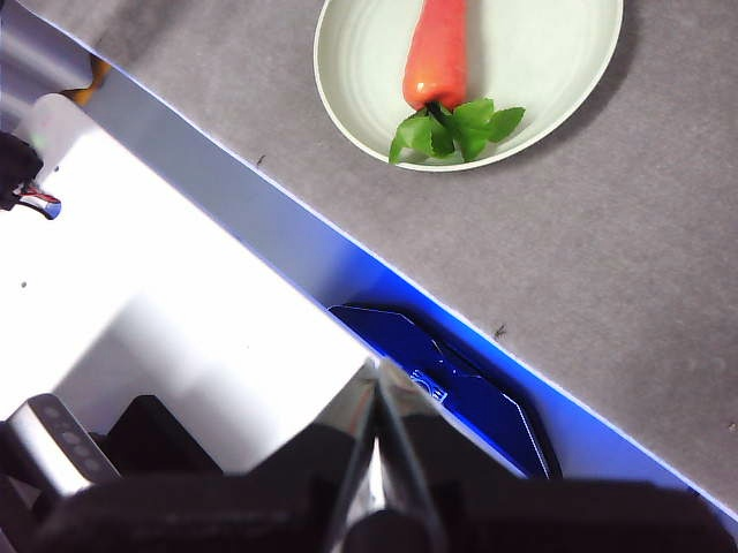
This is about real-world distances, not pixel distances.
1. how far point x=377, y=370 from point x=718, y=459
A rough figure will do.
It's about 10 in.
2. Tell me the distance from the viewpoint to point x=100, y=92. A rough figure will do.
It's 61 in away.
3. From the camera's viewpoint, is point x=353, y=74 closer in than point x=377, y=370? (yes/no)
no
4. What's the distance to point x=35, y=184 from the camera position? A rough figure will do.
It's 18 in away.
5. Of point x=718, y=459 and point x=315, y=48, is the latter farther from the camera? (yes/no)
yes
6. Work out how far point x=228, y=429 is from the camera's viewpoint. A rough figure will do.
Roughly 14 in from the viewpoint.
